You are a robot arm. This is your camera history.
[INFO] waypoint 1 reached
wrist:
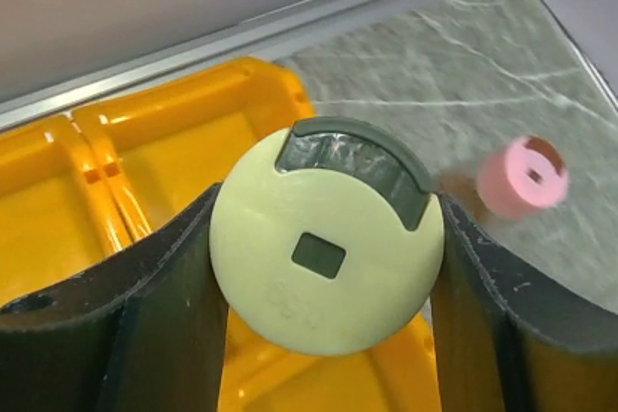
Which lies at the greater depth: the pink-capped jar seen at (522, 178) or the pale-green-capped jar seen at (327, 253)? The pink-capped jar
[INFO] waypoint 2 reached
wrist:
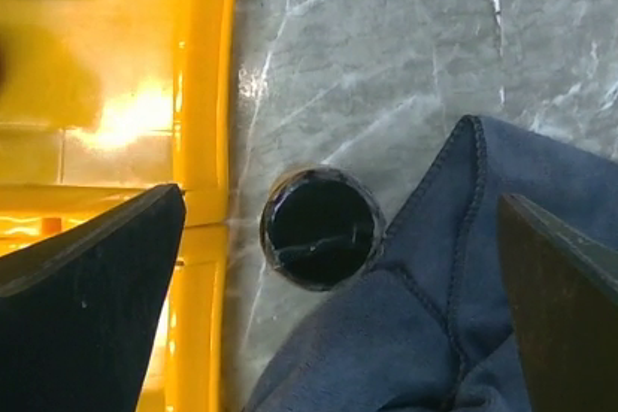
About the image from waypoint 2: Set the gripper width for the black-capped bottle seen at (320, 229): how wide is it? 4 cm
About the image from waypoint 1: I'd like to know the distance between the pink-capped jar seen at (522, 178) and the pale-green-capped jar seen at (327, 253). 26 cm
